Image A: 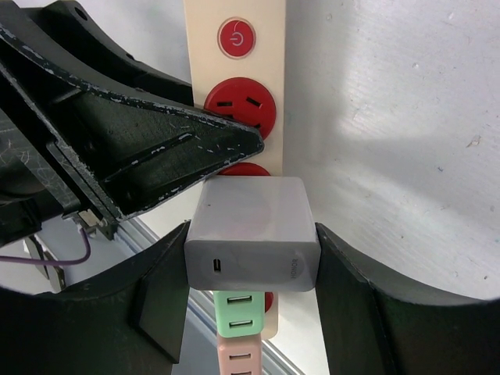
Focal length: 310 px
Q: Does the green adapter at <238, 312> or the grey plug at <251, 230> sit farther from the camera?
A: green adapter
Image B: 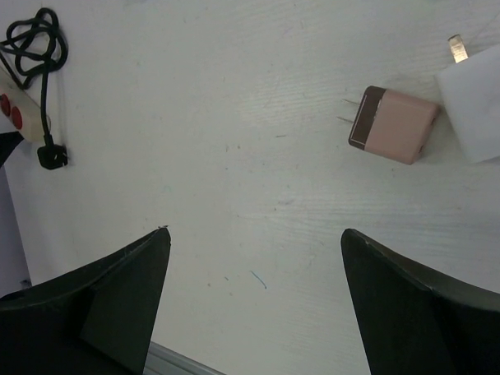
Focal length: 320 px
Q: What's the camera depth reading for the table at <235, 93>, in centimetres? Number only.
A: 30.7
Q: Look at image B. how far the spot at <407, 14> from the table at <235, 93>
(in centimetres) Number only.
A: 15.3
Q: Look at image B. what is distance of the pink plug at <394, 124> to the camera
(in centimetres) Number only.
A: 20.1
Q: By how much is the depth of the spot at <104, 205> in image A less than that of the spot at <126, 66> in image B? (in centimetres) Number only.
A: 24.4
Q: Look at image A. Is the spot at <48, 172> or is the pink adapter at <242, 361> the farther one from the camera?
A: pink adapter at <242, 361>
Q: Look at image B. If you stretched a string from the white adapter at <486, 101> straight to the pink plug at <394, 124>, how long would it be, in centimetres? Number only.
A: 4.8
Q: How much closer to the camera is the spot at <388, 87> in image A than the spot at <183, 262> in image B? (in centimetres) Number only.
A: 23.4
